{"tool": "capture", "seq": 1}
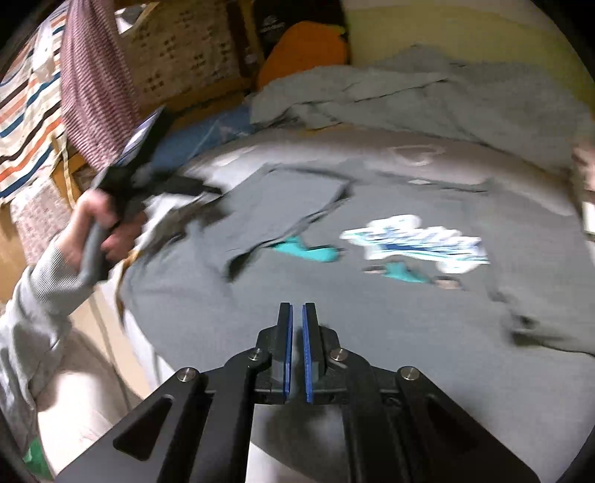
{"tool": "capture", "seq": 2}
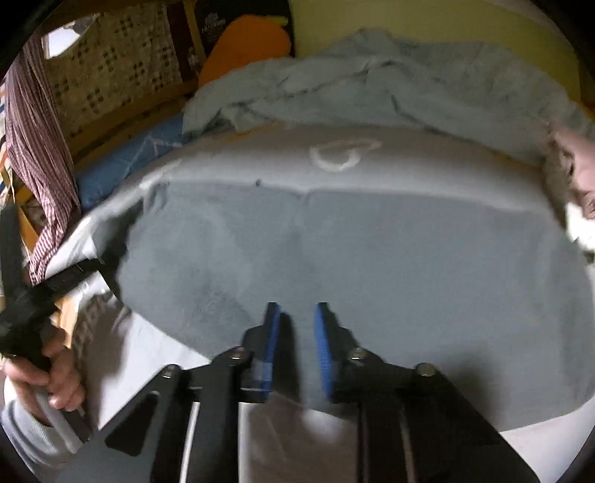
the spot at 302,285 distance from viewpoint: 15.0 cm.
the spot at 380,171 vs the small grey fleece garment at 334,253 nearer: The small grey fleece garment at 334,253.
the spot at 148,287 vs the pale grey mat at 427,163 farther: The pale grey mat at 427,163.
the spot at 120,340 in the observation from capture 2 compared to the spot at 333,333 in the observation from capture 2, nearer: The spot at 333,333 in the observation from capture 2.
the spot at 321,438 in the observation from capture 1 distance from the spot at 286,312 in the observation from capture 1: 7.3 cm.
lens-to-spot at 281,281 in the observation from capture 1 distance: 17.6 cm.
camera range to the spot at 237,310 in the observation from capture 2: 14.5 cm.
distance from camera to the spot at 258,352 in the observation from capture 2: 8.0 cm.
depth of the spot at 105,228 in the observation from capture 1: 17.9 cm.
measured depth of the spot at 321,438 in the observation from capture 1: 8.8 cm.
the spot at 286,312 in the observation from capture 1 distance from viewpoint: 11.4 cm.
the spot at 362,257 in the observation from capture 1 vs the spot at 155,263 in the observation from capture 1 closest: The spot at 362,257 in the observation from capture 1.
